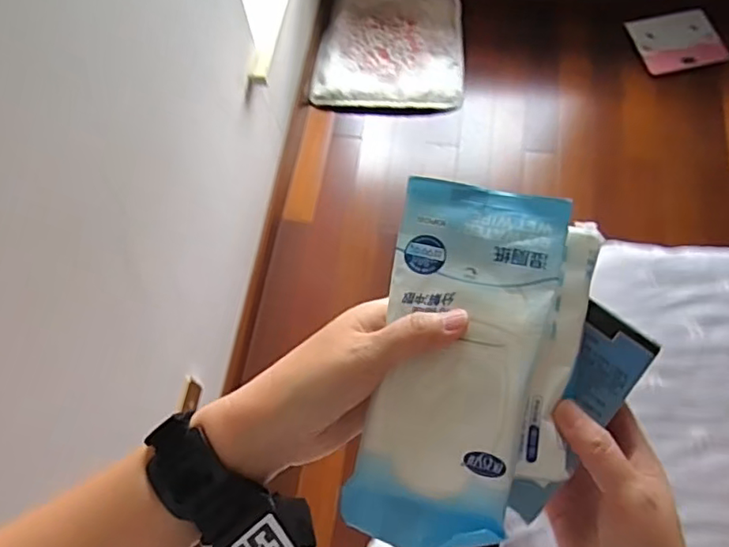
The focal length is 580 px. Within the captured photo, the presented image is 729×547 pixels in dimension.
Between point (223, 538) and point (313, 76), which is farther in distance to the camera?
point (313, 76)

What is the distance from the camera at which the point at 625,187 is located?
5.083ft

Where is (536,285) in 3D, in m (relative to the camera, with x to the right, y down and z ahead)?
(0.092, 0.006, 0.313)

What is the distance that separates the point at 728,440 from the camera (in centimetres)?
81.7

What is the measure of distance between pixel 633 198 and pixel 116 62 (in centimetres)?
128.9

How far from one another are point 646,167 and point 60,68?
4.648 feet

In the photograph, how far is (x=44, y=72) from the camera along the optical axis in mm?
675

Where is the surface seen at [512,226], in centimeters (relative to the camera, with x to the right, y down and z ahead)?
(8.2, -2.6, 32.2)

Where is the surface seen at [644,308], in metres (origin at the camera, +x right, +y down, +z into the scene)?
(0.419, 0.052, 0.876)

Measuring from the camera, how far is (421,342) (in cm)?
30.4

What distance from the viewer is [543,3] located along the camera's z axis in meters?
1.752

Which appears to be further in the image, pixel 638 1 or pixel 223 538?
pixel 638 1

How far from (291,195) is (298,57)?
1.251 feet

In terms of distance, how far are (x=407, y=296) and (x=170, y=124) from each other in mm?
730

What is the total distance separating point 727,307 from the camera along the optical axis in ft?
2.919

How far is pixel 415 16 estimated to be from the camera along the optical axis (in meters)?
1.744

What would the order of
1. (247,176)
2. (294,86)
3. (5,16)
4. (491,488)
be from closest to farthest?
(491,488), (5,16), (247,176), (294,86)

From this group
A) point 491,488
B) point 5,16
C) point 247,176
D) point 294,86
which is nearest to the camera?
point 491,488

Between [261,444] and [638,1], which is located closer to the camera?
[261,444]

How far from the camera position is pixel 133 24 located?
0.817m

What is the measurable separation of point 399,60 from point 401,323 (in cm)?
155.0

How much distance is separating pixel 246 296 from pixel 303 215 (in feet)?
1.061

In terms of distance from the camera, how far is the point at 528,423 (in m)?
0.311
